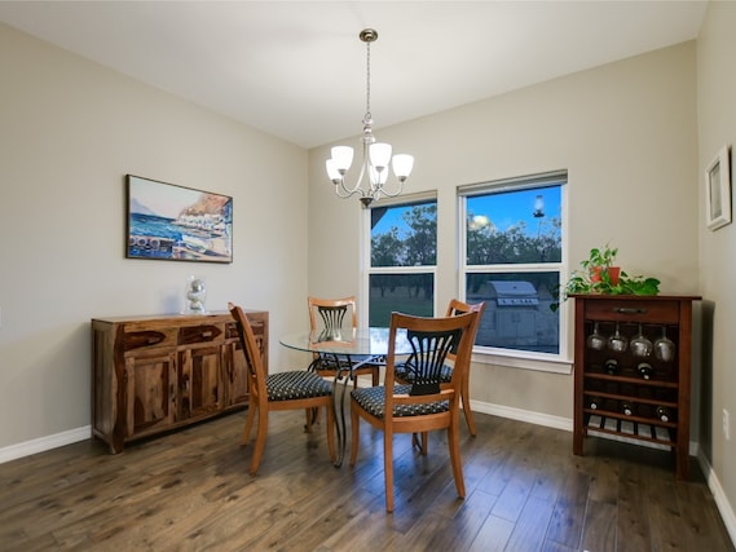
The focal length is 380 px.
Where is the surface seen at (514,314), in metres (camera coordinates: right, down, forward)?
(1.27, 0.34, 3.38)

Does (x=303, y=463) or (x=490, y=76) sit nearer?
(x=303, y=463)

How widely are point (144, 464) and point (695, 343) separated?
3570 millimetres

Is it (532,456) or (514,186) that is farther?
(514,186)

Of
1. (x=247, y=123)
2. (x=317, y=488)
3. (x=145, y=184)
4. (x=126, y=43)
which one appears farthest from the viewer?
(x=247, y=123)

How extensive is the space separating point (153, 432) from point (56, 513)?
2.72 ft

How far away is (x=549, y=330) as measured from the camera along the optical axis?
3194mm

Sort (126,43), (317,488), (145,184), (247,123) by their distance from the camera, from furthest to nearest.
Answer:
(247,123) → (145,184) → (126,43) → (317,488)

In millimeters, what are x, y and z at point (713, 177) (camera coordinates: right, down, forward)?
(1918, -547, 2206)

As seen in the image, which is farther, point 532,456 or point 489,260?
point 489,260

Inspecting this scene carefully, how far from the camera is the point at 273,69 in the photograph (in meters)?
2.86

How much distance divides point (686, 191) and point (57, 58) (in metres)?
4.36

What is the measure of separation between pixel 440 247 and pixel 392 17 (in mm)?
1927

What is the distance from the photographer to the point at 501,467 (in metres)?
2.37

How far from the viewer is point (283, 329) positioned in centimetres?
427

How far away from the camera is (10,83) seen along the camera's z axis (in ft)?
7.61

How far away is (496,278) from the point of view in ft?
11.3

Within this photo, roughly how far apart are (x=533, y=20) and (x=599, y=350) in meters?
2.17

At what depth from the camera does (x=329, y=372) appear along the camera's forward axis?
295cm

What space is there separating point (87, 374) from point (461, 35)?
11.5 feet

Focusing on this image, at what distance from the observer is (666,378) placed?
2457 millimetres

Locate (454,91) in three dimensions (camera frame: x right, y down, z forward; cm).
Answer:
(73, -156, 325)

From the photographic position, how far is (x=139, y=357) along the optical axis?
8.30 ft
